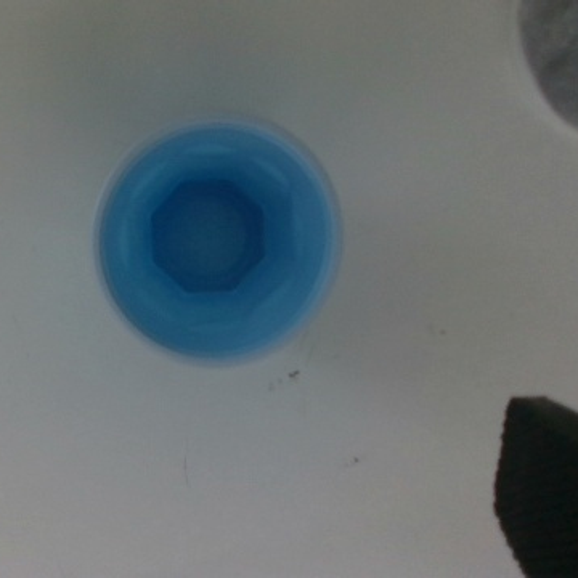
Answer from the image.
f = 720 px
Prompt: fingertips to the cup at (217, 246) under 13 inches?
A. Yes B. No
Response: A

